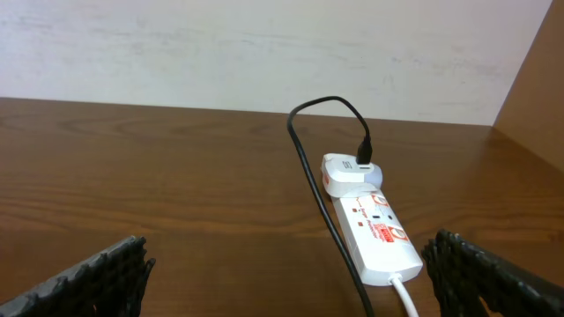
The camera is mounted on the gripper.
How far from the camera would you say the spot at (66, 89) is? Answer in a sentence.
From the viewpoint of this photo, the spot at (66, 89) is 55.5 centimeters away.

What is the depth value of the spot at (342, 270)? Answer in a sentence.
The distance from the camera to the spot at (342, 270) is 28.4 centimeters.

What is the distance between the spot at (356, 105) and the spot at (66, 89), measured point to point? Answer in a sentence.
The straight-line distance between the spot at (356, 105) and the spot at (66, 89) is 59.1 centimeters.

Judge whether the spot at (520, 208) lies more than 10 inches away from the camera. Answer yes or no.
yes

